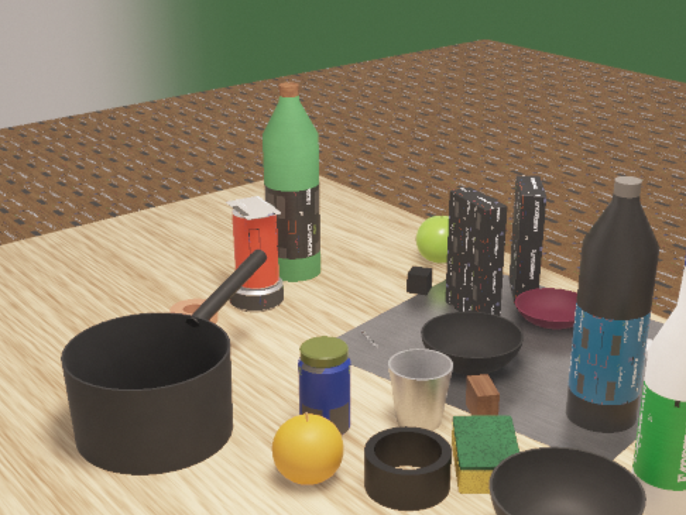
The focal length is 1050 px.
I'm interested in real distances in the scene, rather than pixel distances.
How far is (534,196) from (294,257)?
39.5 centimetres

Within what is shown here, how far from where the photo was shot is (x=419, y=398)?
1256 mm

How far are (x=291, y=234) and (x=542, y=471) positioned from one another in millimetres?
666

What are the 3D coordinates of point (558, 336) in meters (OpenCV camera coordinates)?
(0.313, 0.115, 1.519)

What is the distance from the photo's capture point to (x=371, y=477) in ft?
3.764

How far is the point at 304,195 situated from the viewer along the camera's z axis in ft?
5.422

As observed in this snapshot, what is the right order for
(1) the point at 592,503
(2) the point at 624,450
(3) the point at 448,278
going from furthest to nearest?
(3) the point at 448,278 > (2) the point at 624,450 > (1) the point at 592,503

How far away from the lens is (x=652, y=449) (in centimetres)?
109.7

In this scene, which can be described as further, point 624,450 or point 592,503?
point 624,450

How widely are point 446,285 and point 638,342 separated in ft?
1.396

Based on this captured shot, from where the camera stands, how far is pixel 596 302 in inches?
48.16

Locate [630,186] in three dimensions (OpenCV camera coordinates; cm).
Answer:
(32.3, -7.9, 118.6)

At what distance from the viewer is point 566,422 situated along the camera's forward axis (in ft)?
4.275

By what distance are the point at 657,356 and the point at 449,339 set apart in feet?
1.465

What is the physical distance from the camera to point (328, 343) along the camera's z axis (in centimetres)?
125.7

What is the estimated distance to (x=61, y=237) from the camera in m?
1.892
